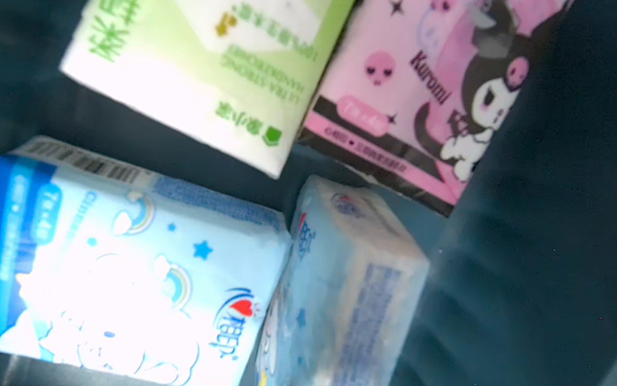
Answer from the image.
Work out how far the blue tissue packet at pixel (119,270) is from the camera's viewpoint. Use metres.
~0.104 m.
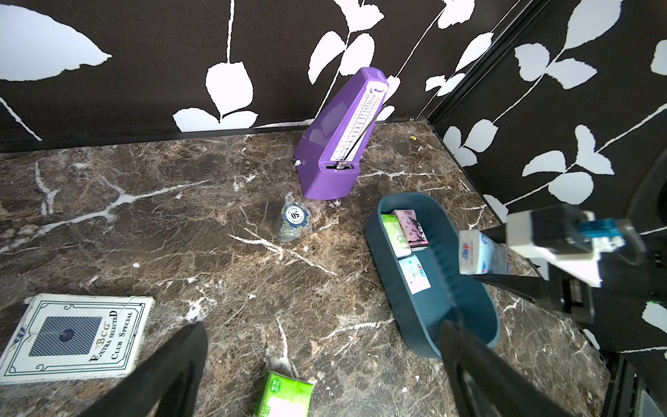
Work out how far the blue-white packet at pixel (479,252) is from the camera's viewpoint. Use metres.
~0.285 m.
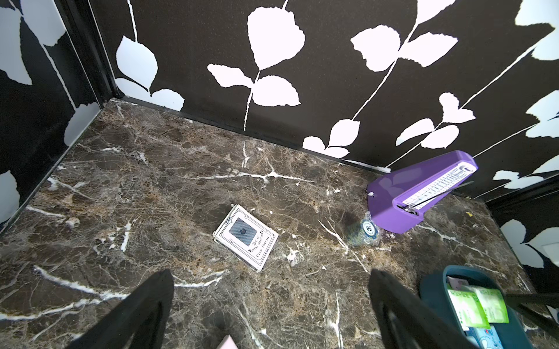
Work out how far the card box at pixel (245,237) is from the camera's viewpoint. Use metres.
~0.325 m.
